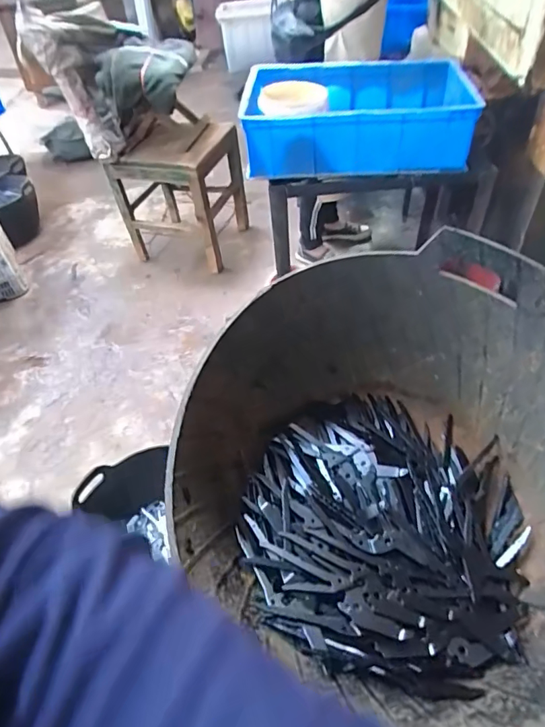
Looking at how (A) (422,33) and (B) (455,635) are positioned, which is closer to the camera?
(B) (455,635)

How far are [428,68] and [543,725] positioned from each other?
135.6cm

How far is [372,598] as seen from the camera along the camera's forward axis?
423 mm

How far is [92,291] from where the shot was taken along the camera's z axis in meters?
2.08

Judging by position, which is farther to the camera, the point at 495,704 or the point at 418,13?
the point at 418,13

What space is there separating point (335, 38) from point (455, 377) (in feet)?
4.06

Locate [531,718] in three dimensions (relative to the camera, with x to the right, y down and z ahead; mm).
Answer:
(184, 252, 331)

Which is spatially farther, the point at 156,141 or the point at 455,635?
the point at 156,141

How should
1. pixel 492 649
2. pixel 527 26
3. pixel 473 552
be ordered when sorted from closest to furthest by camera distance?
pixel 527 26
pixel 492 649
pixel 473 552

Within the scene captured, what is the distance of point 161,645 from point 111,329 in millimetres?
1869

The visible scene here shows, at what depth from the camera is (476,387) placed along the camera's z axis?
547mm

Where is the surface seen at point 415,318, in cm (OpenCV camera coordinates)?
(16.7, -5.3, 54.5)

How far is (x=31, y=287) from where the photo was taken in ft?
7.02

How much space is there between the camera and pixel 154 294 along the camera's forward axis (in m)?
2.01

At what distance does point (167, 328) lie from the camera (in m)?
1.86

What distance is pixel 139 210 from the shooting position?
244.1 cm

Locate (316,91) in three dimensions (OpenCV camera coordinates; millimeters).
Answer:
(106, -655, 1125)

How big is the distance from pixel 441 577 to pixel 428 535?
44 mm

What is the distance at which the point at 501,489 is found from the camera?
1.759ft

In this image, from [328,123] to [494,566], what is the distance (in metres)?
0.90

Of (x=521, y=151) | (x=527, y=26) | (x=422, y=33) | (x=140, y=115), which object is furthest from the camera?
(x=140, y=115)

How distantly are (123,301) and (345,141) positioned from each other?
1274mm

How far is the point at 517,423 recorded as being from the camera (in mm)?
515
